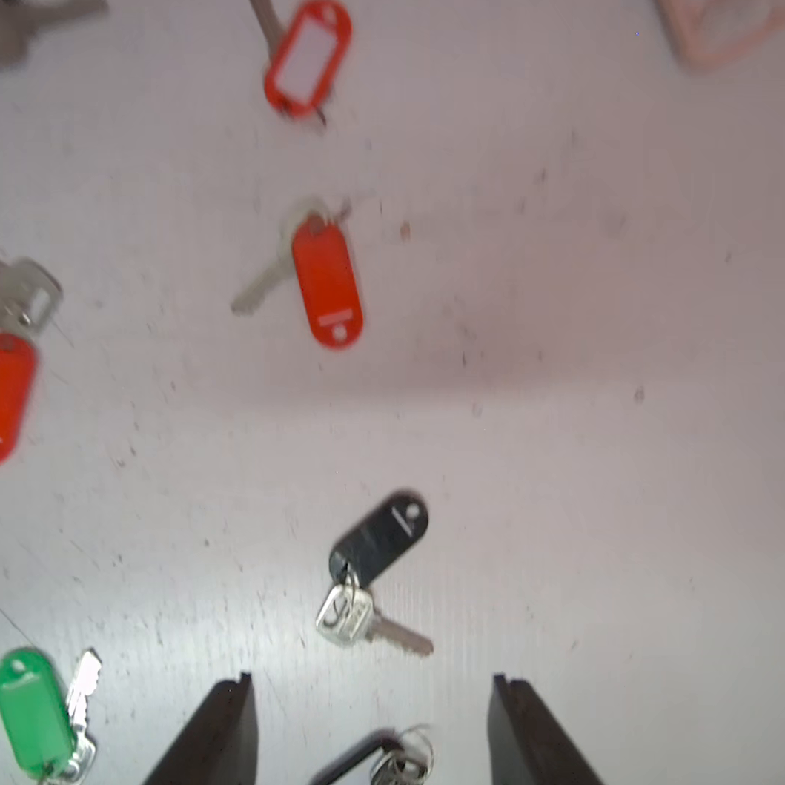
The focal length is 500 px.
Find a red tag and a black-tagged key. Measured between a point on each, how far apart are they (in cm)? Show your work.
Red tag: at (319, 33), depth ≈ 19.8 cm
Black-tagged key: at (379, 540), depth ≈ 21.7 cm
Offset in the image plane ≈ 19.4 cm
Depth offset = 21.7 − 19.8 = 1.9 cm
Straight-line distance = √(offset in the image plane² + depth offset²) = √(19.4² + 1.9²) = 19.5 cm
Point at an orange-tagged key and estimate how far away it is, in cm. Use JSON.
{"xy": [3, 361], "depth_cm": 18.9}
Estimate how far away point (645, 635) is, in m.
0.24
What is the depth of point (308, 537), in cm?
21.4
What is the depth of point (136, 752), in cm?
21.0
